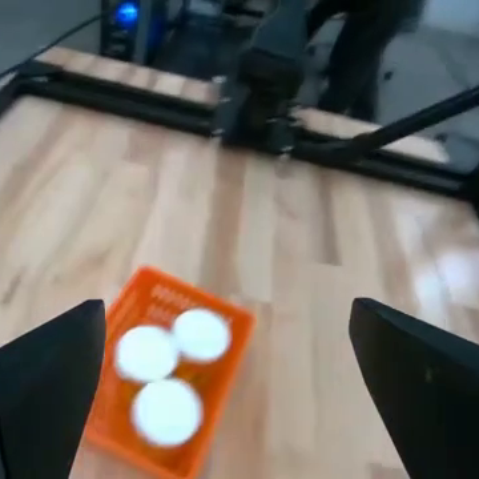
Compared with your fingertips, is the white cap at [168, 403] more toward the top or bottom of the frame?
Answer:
The white cap at [168, 403] is nearer the bottom of the frame than the fingertips.
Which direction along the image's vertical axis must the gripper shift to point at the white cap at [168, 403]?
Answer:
It has to go down to point at the white cap at [168, 403].
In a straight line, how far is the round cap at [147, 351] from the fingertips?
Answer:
It's 22.0 cm.
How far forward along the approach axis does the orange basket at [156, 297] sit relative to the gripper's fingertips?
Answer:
Close to 25.9 cm.
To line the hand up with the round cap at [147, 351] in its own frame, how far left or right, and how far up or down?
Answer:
In gripper coordinates, pointing the fingers straight at the round cap at [147, 351] calls for a shift of 4.5 cm to the left and 12.7 cm down.
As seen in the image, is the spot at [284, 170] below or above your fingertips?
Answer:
In the image, the spot at [284, 170] is above the fingertips.
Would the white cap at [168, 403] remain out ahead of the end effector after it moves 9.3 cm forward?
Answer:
Yes
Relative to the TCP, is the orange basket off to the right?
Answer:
No
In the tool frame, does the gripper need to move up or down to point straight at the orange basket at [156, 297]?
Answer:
In the gripper's own frame, the vertical direction toward the orange basket at [156, 297] is down.
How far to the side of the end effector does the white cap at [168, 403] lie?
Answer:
Something like 2.8 cm to the left.
